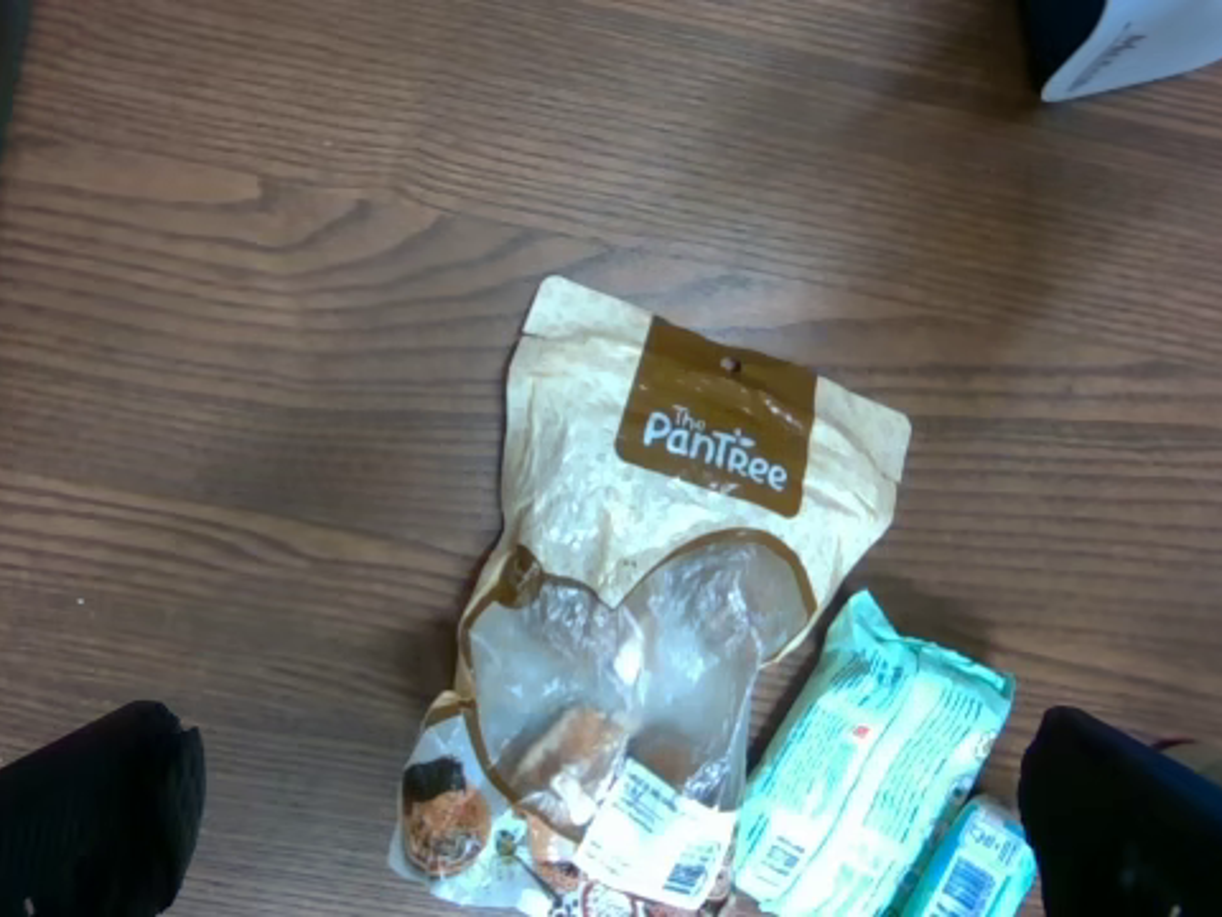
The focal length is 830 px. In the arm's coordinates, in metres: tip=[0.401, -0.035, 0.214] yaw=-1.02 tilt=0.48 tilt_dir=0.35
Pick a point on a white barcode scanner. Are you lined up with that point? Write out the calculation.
White barcode scanner: pixel (1106, 47)
Spot straight below the gripper: (525, 563)
Gap right in the picture ≈ 0.202 m
Gap up in the picture ≈ 0.184 m
Picture right, in the arm's axes = (cos(yaw), sin(yaw)) = (cos(-1.02), sin(-1.02)) = (0.523, -0.852)
Picture up, in the arm's axes = (-sin(yaw), cos(yaw)) = (0.852, 0.523)
Move = gap right × picture right + gap up × picture up = 0.202 × (0.523, -0.852) + 0.184 × (0.852, 0.523) = (0.262, -0.076) m
Goal = tip + move = (0.401, -0.035) + (0.262, -0.076) = (0.663, -0.111) m
Length of the move = √(0.262² + (-0.076)²) = 0.273 m
Lined up (within 0.02 m)? 0.273 ≥ 0.02, so no
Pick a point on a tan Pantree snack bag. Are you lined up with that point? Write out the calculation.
Tan Pantree snack bag: pixel (703, 467)
Spot straight below the gripper: (525, 563)
Gap right in the picture ≈ 0.060 m
Gap up in the picture ≈ 0.033 m
Picture right, in the arm's axes = (cos(yaw), sin(yaw)) = (cos(-1.02), sin(-1.02)) = (0.523, -0.852)
Picture up, in the arm's axes = (-sin(yaw), cos(yaw)) = (0.852, 0.523)
Move = gap right × picture right + gap up × picture up = 0.060 × (0.523, -0.852) + 0.033 × (0.852, 0.523) = (0.059, -0.034) m
Goal = tip + move = (0.401, -0.035) + (0.059, -0.034) = (0.460, -0.069) m
Length of the move = √(0.059² + (-0.034)²) = 0.068 m
Lined up (within 0.02 m)? 0.068 ≥ 0.02, so no
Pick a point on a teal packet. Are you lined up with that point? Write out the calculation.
Teal packet: pixel (879, 747)
Spot straight below the gripper: (525, 563)
Gap right in the picture ≈ 0.130 m
Gap up in the picture ≈ -0.068 m
Picture right, in the arm's axes = (cos(yaw), sin(yaw)) = (cos(-1.02), sin(-1.02)) = (0.523, -0.852)
Picture up, in the arm's axes = (-sin(yaw), cos(yaw)) = (0.852, 0.523)
Move = gap right × picture right + gap up × picture up = 0.130 × (0.523, -0.852) + (-0.068) × (0.852, 0.523) = (0.010, -0.146) m
Goal = tip + move = (0.401, -0.035) + (0.010, -0.146) = (0.411, -0.181) m
Length of the move = √(0.010² + (-0.146)²) = 0.146 m
Lined up (within 0.02 m)? 0.146 ≥ 0.02, so no
